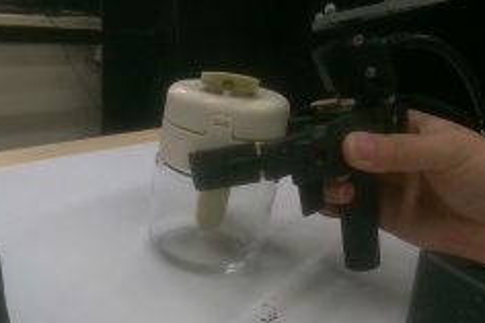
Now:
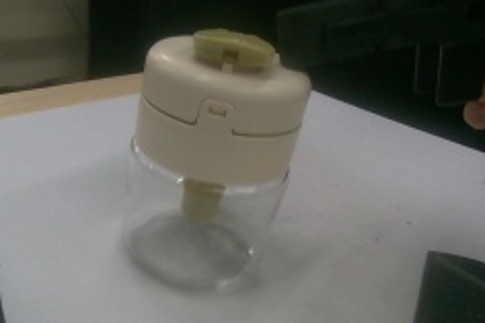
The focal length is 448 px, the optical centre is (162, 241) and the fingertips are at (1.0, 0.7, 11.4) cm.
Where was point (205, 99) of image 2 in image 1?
[212, 115]
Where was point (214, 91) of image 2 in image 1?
[218, 109]
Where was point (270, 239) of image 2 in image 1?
[269, 241]
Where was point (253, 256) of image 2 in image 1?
[255, 246]
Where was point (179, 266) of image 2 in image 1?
[196, 255]
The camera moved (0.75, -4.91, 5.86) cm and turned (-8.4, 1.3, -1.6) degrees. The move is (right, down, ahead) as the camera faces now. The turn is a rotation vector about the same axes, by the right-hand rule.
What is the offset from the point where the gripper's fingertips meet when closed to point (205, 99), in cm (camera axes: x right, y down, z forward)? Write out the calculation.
In image 1: (212, 115)
Lens distortion: small
Corrected for the turn = (212, 115) rotated by (8.4, -1.3, 1.6) degrees = (209, 42)
Disparity in y = 42 - 99 = -57 px
Pixels from centre = 42 - 241 = -199 px
Depth = (focal length · move down - pixels from centre · move ahead) / disparity = (448 · (-4.91) - (-199) · 5.86) / (-57) = (-2199.68 - (-1166.14)) / (-57) = -1033.54 / (-57) = 18.1 cm
Right of the camera = (x - centre x) · depth / focal length = (205 - 162) · 18.1 / 448 = 1.7 cm
Down from the camera = (y - centre y) · depth / focal length = (99 - 241) · 18.1 / 448 = -5.7 cm
From the fingertips = (right, down, depth) - fingertips = (1.7, -5.7, 18.1) - (1.0, 0.7, 11.4) = (0.7, -6.4, 6.7) cm
Between the fingers? no
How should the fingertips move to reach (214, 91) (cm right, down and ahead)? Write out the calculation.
In image 1: (218, 109)
Lens distortion: small
Corrected for the turn = (218, 109) rotated by (8.4, -1.3, 1.6) degrees = (215, 36)
Disparity in y = 36 - 91 = -55 px
Pixels from centre = 36 - 241 = -205 px
Depth = (focal length · move down - pixels from centre · move ahead) / disparity = (448 · (-4.91) - (-205) · 5.86) / (-55) = (-2199.68 - (-1201.3)) / (-55) = -998.38 / (-55) = 18.2 cm
Right of the camera = (x - centre x) · depth / focal length = (214 - 162) · 18.2 / 448 = 2.1 cm
Down from the camera = (y - centre y) · depth / focal length = (91 - 241) · 18.2 / 448 = -6.1 cm
From the fingertips = (right, down, depth) - fingertips = (2.1, -6.1, 18.2) - (1.0, 0.7, 11.4) = (1.1, -6.8, 6.8) cm
Between the fingers? no
